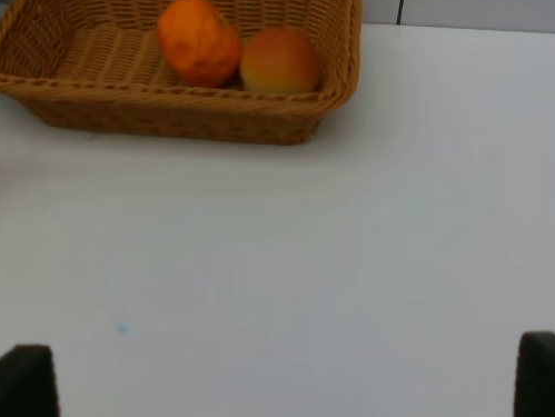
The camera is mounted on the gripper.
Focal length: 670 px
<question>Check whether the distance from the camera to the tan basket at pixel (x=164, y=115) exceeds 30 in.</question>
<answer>No</answer>
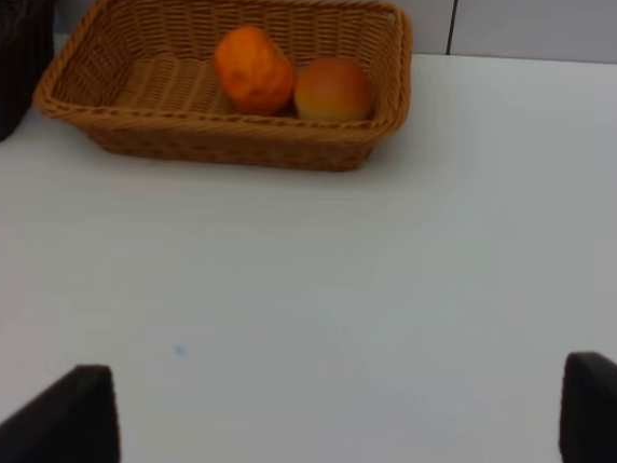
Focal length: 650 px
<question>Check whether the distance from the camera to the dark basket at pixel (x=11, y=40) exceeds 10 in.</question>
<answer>Yes</answer>
